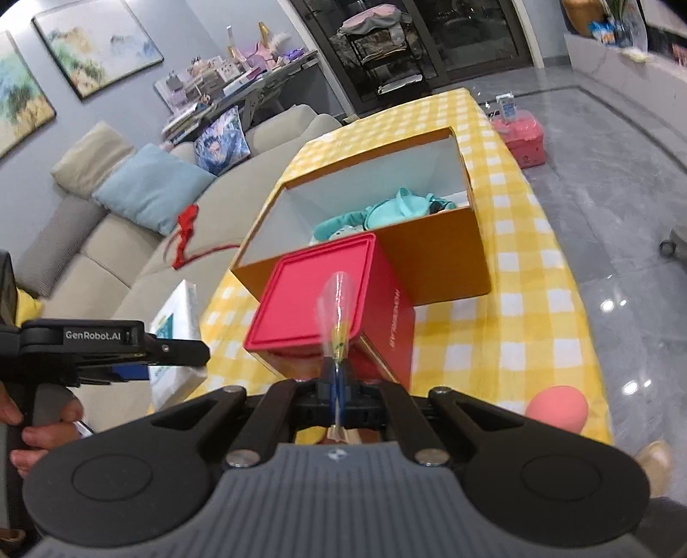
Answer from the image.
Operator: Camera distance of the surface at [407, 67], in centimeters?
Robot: about 207.5 centimeters
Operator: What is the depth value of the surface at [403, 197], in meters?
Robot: about 0.469 meters
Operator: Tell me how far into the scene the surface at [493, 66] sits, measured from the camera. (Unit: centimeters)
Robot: about 193.6 centimeters
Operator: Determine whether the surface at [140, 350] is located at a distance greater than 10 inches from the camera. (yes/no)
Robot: no
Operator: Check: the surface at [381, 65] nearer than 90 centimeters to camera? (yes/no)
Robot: no
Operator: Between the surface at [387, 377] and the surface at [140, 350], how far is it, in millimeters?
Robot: about 195 millimeters
